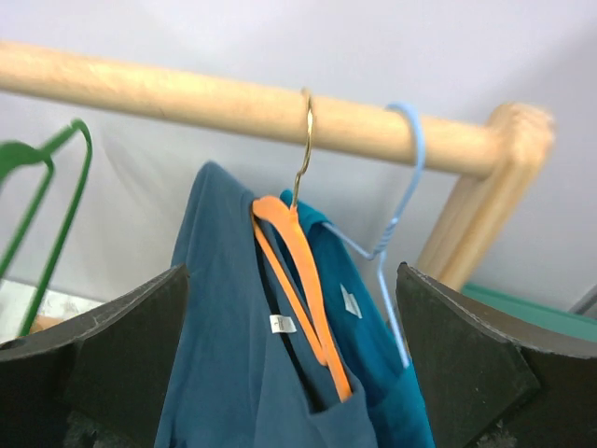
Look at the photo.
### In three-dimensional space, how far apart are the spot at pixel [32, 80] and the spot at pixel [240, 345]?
It comes to 35.8 cm.

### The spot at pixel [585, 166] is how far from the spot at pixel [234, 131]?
I'd say 39.9 cm.

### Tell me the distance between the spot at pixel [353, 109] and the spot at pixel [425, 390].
Around 14.0 cm, point to point.

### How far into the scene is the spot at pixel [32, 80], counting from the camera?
Depth: 19.4 cm.

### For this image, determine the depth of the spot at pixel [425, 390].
11.9 cm or so.

